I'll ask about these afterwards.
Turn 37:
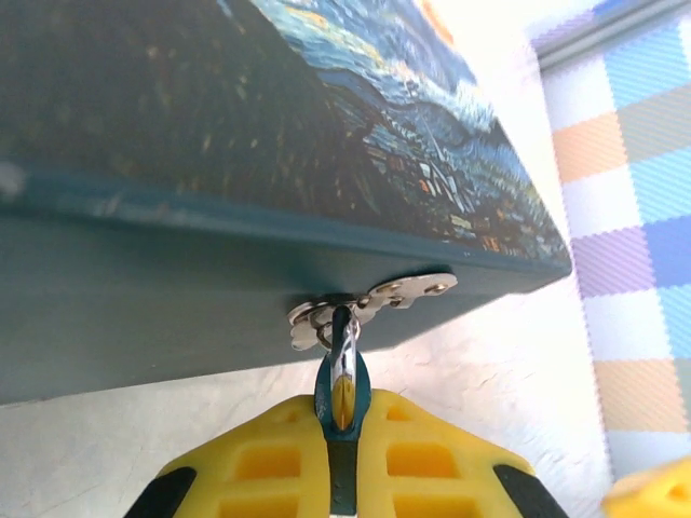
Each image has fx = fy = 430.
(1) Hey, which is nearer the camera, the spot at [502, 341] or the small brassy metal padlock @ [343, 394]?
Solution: small brassy metal padlock @ [343, 394]
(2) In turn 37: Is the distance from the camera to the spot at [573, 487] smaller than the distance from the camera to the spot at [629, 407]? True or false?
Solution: True
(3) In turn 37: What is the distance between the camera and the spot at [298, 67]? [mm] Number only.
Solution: 72
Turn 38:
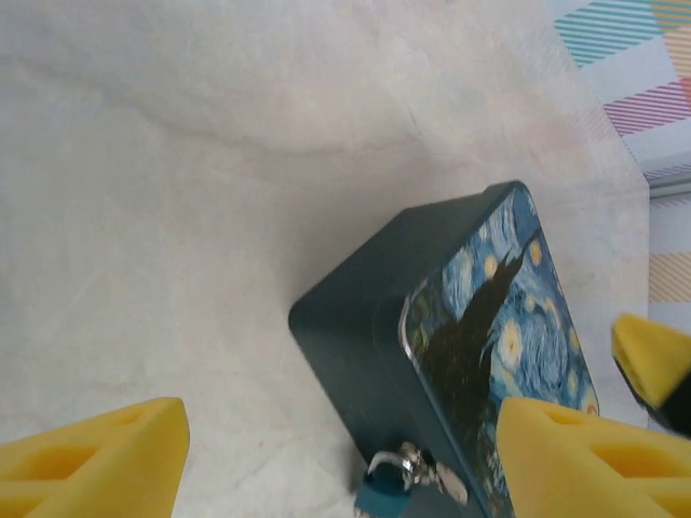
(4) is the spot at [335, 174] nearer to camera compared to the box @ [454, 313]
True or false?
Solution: False
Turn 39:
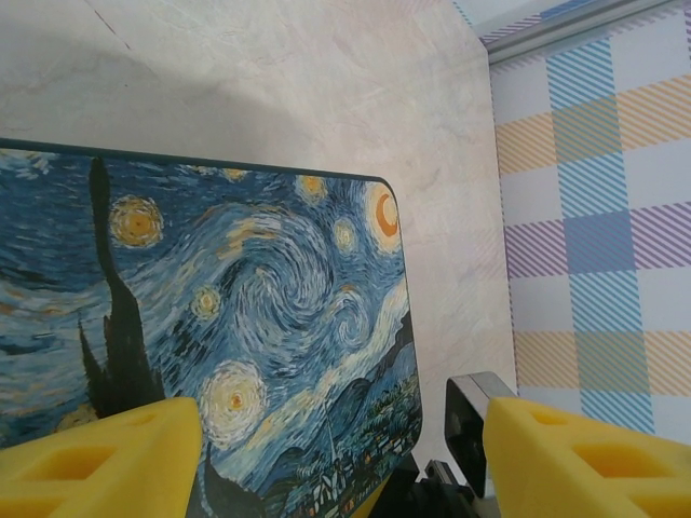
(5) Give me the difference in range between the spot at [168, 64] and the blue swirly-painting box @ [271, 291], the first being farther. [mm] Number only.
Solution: 64
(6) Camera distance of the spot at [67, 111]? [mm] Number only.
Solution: 159
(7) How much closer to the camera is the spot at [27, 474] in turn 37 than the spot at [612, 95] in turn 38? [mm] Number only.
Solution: 474
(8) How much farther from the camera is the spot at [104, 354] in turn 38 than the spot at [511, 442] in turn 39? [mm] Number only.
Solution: 72
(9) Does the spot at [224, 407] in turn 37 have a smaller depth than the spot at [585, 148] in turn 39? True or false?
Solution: True
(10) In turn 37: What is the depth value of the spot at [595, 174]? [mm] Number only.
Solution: 616
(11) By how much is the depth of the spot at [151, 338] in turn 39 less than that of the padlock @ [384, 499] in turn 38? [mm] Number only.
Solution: 105
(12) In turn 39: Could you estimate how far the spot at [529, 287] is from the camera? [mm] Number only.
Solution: 692
